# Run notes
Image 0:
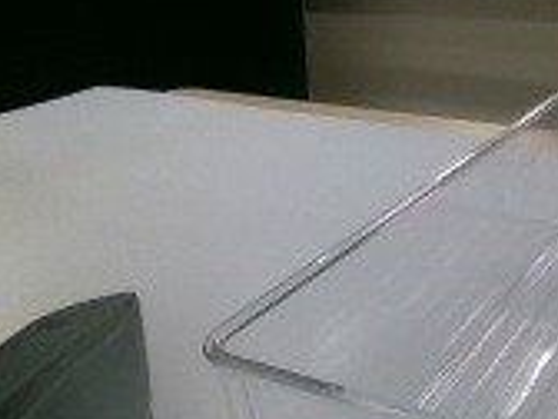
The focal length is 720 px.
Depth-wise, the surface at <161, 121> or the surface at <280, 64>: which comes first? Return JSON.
{"result": "surface at <161, 121>"}
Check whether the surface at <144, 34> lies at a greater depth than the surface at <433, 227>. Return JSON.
{"result": true}
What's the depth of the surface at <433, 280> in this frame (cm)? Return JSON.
{"result_cm": 23.7}
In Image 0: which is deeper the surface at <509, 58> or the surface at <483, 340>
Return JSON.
{"result": "surface at <509, 58>"}
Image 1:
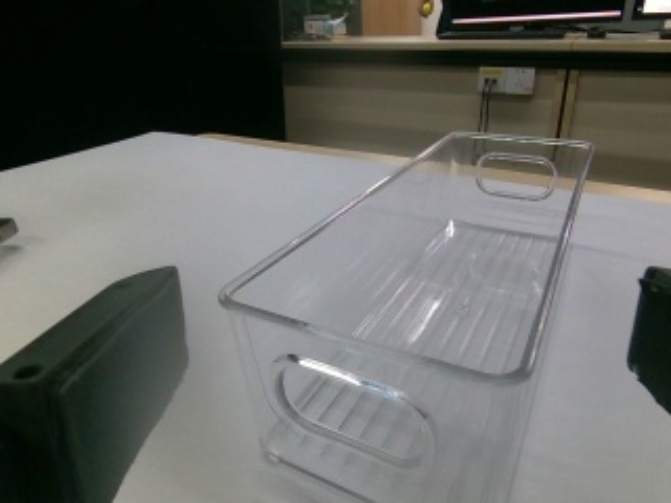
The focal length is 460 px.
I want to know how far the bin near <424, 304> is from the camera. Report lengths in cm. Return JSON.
{"result_cm": 26.9}
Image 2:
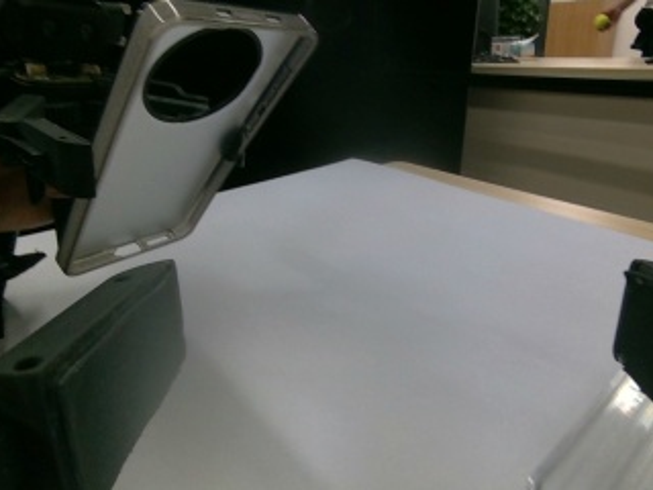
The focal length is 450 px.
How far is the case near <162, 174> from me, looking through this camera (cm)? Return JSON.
{"result_cm": 22.0}
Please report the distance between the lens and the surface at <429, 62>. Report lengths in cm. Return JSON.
{"result_cm": 137.4}
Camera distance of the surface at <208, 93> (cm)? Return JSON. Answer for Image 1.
{"result_cm": 152.3}
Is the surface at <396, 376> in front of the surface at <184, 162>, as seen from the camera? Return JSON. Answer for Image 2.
{"result": false}
